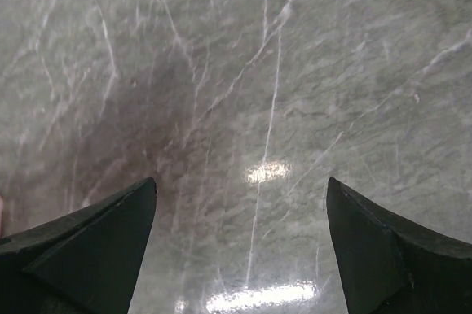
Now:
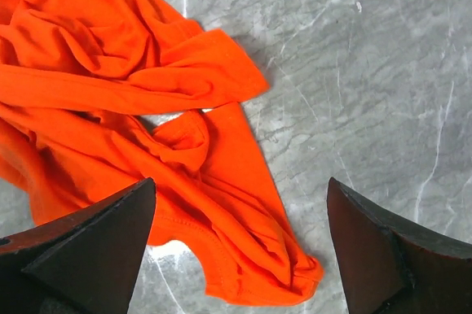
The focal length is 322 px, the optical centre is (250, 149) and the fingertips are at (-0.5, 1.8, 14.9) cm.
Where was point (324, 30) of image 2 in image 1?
[386, 114]
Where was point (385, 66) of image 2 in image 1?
[438, 146]
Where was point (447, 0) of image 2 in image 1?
out of view
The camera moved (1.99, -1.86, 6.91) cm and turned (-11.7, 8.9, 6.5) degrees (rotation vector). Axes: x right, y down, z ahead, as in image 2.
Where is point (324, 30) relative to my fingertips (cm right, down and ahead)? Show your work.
Same point in image 1: (386, 114)
Lens distortion: small
With the camera's turn undone = (386, 114) rotated by (11.7, -8.9, -6.5) degrees = (327, 36)
Disparity in y = 36 − 30 = 6 px, too small to triangulate
Estimated depth ≈ 27.5 cm
Right of the camera = (x − centre x) × depth / focal length = (324 − 250) × 27.5 / 322 = 6.3 cm
Down from the camera = (y − centre y) × depth / focal length = (30 − 149) × 27.5 / 322 = -10.2 cm
From the fingertips = (right, down, depth) − fingertips = (6.3, -10.2, 27.5) − (-0.5, 1.8, 14.9) = (6.8, -12.0, 12.6) cm
Would the fingertips close on that exact spot? no
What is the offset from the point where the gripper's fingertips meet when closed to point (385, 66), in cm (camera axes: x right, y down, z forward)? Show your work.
Same point in image 1: (438, 146)
Lens distortion: small, but the point shifts too little to triangulate reliably
Estimated depth ≈ 26.9 cm
Right of the camera = (x − centre x) × depth / focal length = (385 − 250) × 26.9 / 322 = 11.3 cm
Down from the camera = (y − centre y) × depth / focal length = (66 − 149) × 26.9 / 322 = -6.9 cm
From the fingertips = (right, down, depth) − fingertips = (11.3, -6.9, 26.9) − (-0.5, 1.8, 14.9) = (11.8, -8.7, 12.0) cm
Would the fingertips close on that exact spot? no
